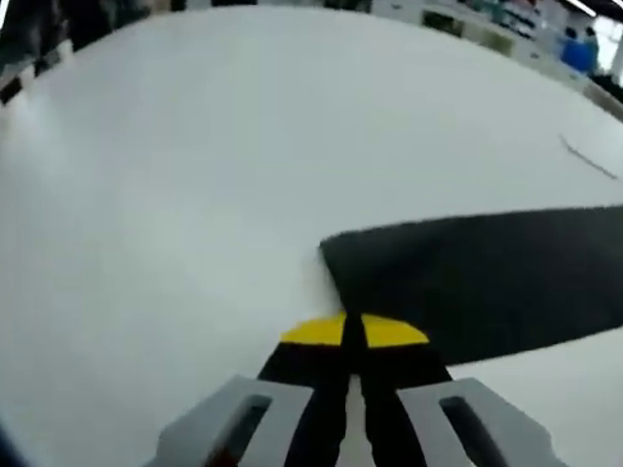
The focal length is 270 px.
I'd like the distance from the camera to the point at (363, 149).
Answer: 21.8 centimeters
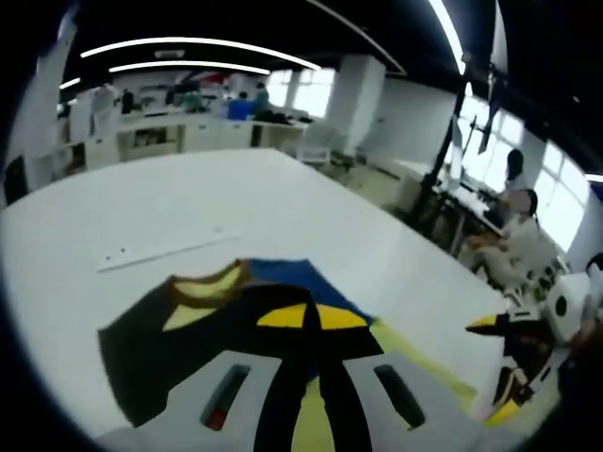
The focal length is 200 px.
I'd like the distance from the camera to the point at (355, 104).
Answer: 354.2 centimeters
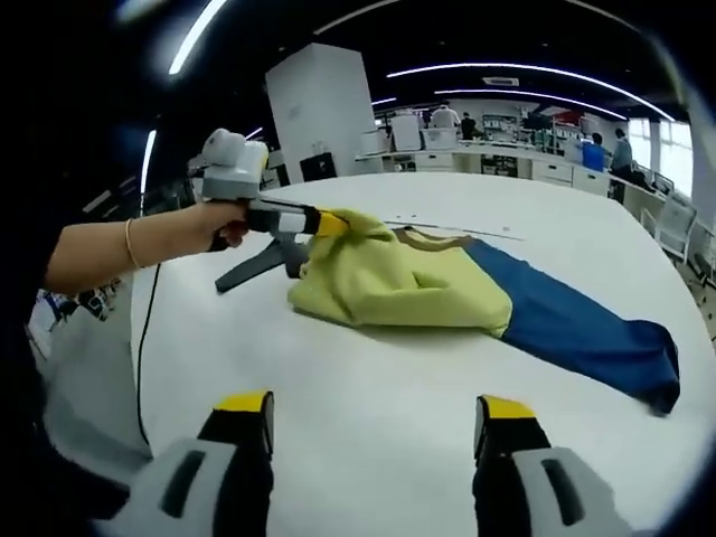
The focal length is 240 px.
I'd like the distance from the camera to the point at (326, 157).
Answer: 237.4 centimeters
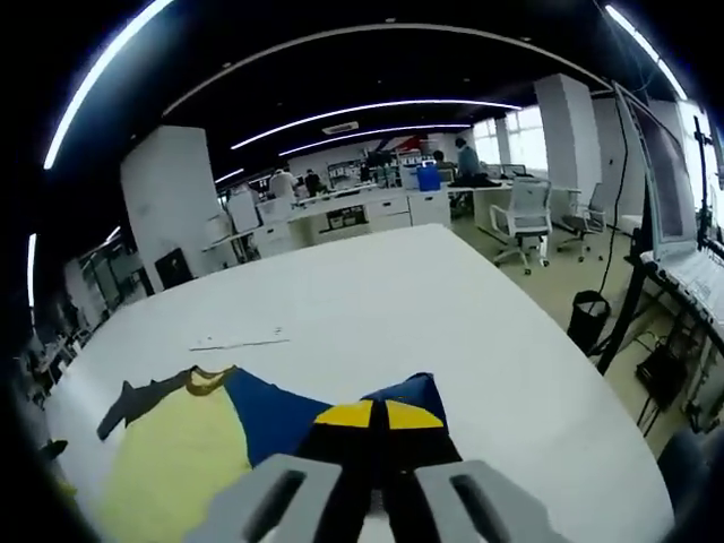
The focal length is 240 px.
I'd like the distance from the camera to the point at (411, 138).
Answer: 546.9 centimeters
